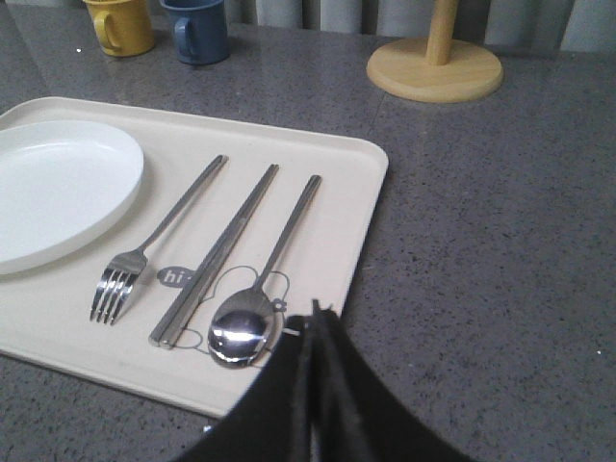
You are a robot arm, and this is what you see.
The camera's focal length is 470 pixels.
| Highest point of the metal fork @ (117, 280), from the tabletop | 1.6 cm |
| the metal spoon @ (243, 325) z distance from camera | 27.8 cm |
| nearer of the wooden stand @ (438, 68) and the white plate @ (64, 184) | The white plate |
